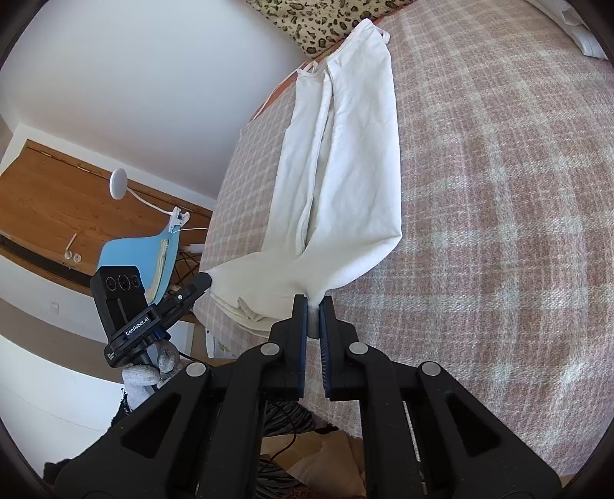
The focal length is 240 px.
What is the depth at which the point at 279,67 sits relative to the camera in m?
0.562

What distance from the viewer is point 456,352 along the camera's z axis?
10.6cm

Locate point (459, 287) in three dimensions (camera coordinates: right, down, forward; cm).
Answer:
(8.9, 2.6, 11.7)

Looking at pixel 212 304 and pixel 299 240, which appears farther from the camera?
pixel 212 304

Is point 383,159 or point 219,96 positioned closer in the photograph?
point 383,159

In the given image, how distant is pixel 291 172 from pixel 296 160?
1.7 cm

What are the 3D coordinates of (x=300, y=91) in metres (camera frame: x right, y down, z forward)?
(-0.013, -0.260, 0.348)

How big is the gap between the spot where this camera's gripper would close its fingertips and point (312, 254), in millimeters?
87

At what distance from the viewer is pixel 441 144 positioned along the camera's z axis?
148mm

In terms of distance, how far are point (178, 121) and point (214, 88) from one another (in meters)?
0.326

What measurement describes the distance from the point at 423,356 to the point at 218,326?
1.133 ft

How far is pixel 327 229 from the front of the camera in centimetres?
21.4

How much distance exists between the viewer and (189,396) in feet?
0.167

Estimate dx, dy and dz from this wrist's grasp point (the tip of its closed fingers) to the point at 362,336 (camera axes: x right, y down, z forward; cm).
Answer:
(3.8, 3.0, 3.0)

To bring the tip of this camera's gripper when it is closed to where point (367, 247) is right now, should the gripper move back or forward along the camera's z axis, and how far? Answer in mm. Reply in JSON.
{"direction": "forward", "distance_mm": 38}

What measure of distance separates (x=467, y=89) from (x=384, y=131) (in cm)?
9.0

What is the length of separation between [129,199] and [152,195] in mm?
206

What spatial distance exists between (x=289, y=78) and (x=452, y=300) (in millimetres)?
644

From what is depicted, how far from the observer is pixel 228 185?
0.579m

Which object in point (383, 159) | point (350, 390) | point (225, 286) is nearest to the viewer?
point (350, 390)

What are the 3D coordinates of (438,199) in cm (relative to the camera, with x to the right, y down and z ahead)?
(8.8, -3.0, 14.3)

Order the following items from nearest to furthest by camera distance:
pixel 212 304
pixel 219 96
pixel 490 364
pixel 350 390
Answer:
pixel 350 390, pixel 490 364, pixel 212 304, pixel 219 96

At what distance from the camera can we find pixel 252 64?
0.561m

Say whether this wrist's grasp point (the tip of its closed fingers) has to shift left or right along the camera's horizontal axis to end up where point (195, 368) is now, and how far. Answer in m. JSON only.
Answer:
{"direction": "left", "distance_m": 0.037}

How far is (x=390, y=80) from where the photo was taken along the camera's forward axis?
0.672ft

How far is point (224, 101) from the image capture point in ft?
2.438

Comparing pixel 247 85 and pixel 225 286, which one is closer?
pixel 225 286
